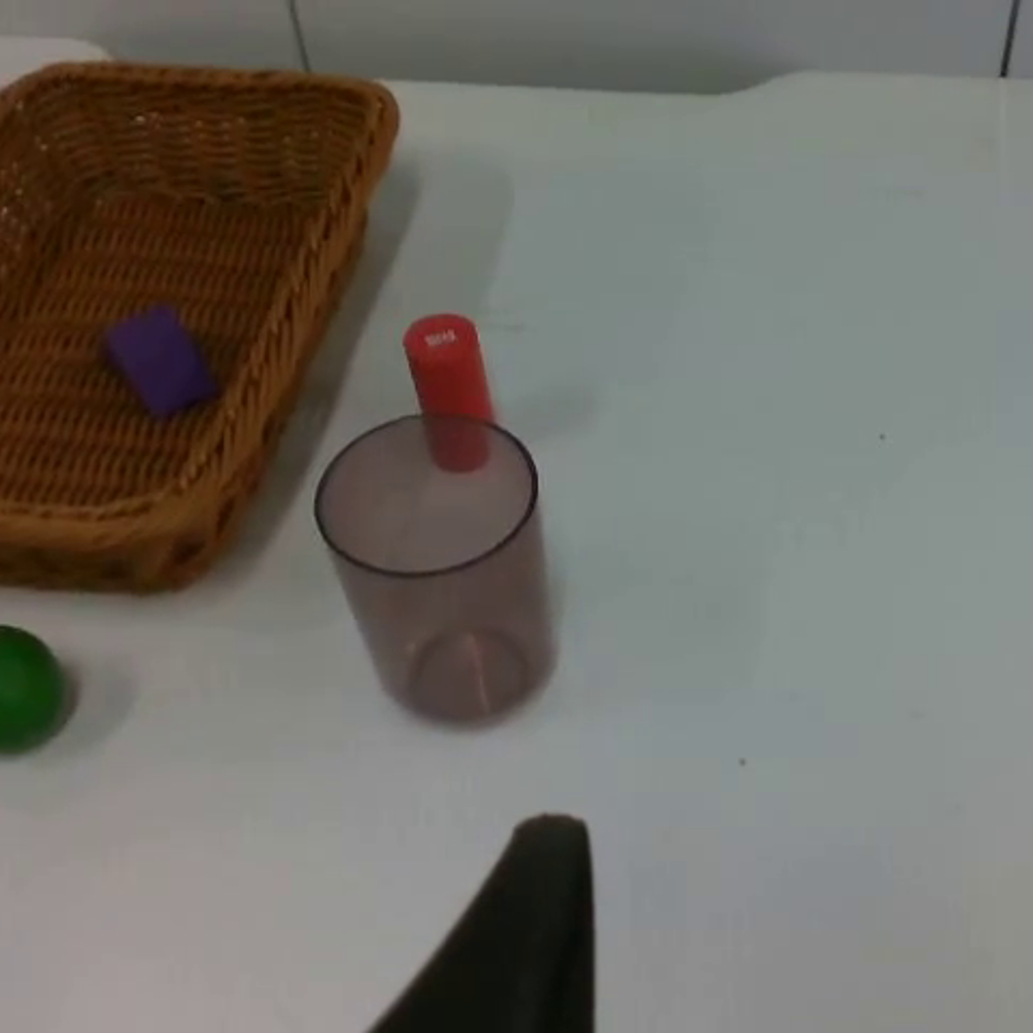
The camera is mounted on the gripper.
1. What is the distance between the camera and the translucent pinkish plastic cup located at (433, 536)?
Looks like 46.0 cm.
2. What is the distance between the camera and the block located at (151, 349)?
Looks like 54.8 cm.
3. What is the distance between the camera and the basket located at (132, 188)?
Looks like 67.4 cm.
4. To pick up the block located at (151, 349), how wide is it across?
About 3.2 cm, judging by the image.
5. Estimate the physical length of the translucent pinkish plastic cup located at (433, 536) from the picture.
Somewhere around 10.6 cm.
6. What's the grasp width for the translucent pinkish plastic cup located at (433, 536)?
About 6.2 cm across.
